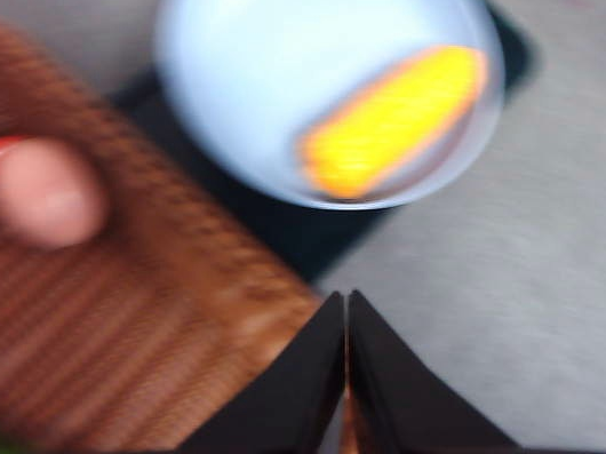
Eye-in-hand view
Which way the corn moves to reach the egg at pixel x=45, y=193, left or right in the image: left.
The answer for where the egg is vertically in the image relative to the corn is down.
